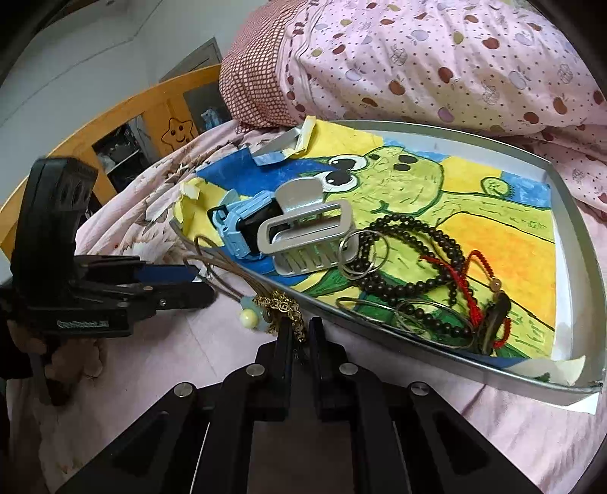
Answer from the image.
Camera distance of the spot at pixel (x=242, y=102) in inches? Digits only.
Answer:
14.5
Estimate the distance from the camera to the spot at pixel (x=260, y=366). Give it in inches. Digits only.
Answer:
3.2
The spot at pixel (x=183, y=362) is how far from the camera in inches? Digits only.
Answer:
5.1
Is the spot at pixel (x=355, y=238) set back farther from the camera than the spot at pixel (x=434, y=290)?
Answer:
yes
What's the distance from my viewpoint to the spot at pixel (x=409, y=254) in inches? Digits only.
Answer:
5.6
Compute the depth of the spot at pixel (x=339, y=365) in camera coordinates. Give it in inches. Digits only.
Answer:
3.3
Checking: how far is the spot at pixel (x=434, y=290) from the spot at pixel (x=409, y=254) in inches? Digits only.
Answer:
1.3
